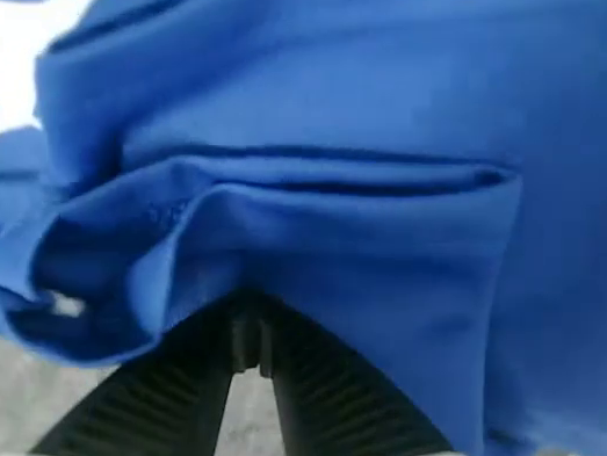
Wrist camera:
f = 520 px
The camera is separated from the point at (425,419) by 0.090 m.
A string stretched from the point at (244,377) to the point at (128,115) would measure 0.082 m.
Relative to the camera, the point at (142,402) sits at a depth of 0.091 m.
